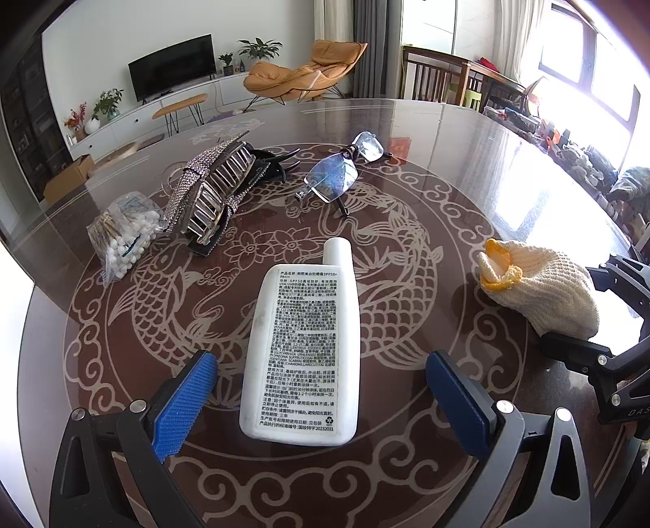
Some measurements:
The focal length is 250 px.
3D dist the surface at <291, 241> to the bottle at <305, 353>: 9 cm
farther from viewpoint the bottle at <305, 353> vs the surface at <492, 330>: the surface at <492, 330>
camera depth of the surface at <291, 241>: 16 cm
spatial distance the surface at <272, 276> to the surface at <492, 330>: 13 cm
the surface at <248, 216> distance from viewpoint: 18 cm
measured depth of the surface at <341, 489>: 8 cm
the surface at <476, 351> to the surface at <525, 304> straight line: 4 cm
